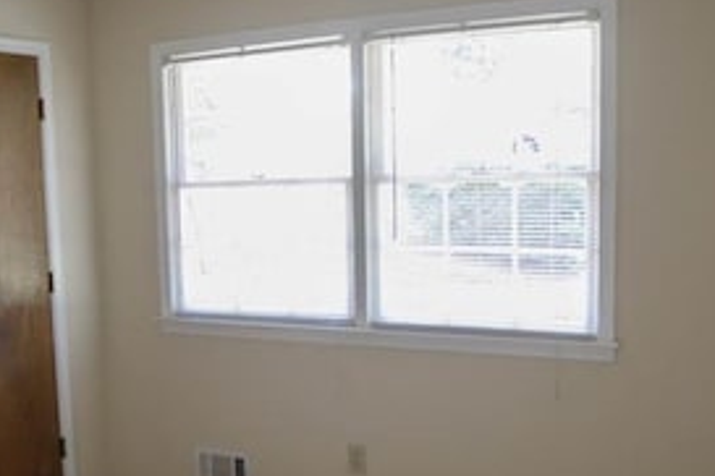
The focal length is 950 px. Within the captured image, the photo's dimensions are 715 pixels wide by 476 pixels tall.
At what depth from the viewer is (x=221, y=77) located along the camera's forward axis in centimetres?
432

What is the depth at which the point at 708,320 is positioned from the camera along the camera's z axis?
3.36 m

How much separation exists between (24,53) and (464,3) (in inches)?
76.8

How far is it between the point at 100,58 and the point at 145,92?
309 millimetres

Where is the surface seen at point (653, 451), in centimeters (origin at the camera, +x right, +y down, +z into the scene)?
(110, 80, 347)

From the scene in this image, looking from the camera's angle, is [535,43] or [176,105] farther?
[176,105]

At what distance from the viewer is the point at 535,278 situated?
3648 mm

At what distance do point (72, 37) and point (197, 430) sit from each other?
194 cm

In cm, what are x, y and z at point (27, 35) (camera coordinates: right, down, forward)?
(-146, -89, 425)

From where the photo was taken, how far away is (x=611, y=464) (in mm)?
3541

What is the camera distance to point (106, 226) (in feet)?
15.2

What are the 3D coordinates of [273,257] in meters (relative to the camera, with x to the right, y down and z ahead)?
(-0.38, 0.09, 4.24)

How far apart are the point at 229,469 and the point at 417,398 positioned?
1061 millimetres

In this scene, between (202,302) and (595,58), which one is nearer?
(595,58)

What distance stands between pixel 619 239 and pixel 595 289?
0.21 metres

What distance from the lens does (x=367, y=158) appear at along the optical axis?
393cm

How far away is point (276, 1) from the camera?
13.5 ft

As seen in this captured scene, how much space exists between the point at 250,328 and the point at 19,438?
114 cm

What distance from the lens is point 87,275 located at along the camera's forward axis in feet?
15.0

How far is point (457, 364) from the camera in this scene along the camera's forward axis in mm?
3811

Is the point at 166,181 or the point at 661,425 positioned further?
the point at 166,181
